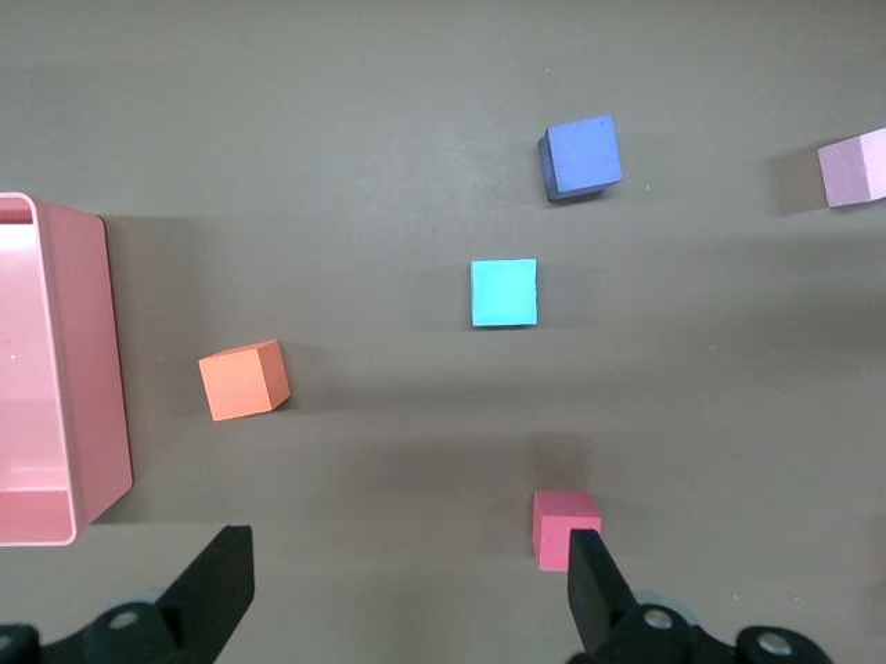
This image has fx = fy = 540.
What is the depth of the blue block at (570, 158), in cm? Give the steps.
Physical size ≈ 7.0 cm
Edges: (541, 164), (617, 151)
Apparent size = √((617 - 541)² + (164 - 151)²) = 77 px
Depth = focal length · physical size / apparent size = 540 · 7.0 / 77 = 49.1 cm
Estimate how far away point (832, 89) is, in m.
0.524
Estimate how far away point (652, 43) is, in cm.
52.3
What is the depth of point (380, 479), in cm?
58.8
